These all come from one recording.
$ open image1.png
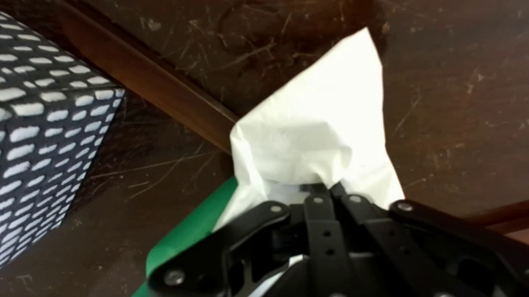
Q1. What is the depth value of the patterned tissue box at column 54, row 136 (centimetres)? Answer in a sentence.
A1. It's about 13.1 cm away.

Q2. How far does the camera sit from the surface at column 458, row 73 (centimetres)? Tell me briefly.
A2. About 16.3 cm.

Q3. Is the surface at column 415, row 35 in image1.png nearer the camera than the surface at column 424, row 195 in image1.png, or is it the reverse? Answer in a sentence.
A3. The surface at column 415, row 35 in image1.png is closer.

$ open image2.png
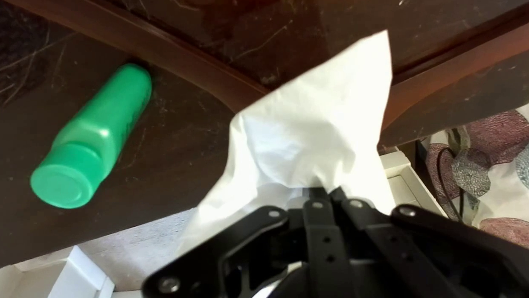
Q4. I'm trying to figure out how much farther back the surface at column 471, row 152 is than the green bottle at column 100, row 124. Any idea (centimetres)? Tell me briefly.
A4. Estimated 49.4 cm.

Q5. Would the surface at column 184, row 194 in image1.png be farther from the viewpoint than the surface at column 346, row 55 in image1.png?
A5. Yes.

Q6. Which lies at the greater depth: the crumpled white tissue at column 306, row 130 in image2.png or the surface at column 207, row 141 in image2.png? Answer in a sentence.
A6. It's the surface at column 207, row 141 in image2.png.

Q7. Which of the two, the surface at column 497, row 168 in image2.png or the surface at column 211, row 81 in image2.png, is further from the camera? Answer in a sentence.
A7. The surface at column 497, row 168 in image2.png is the more distant one.

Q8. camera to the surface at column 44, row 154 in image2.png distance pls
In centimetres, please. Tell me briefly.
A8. 22.2 cm, roughly.

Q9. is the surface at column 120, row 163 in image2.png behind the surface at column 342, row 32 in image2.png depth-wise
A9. Yes.

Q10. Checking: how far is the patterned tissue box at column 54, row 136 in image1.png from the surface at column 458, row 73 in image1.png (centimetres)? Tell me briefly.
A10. ~20.0 cm

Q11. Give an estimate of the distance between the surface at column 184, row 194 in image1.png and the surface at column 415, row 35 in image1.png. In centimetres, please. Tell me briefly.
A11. Roughly 16.1 cm in a straight line.

